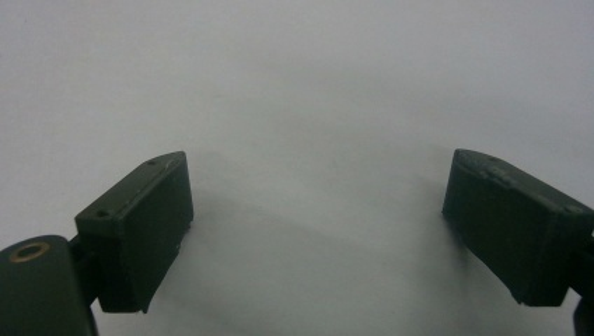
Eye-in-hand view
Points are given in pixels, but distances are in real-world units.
[INFO] Euclidean pixel [23, 114]–pixel [527, 191]: 16.6 cm.
[INFO] depth of pixel [472, 249]: 7.8 cm.
[INFO] pixel [541, 70]–pixel [27, 133] distance: 20.4 cm.
[INFO] closer one (pixel [440, 315], pixel [23, 114]): Pixel [440, 315].
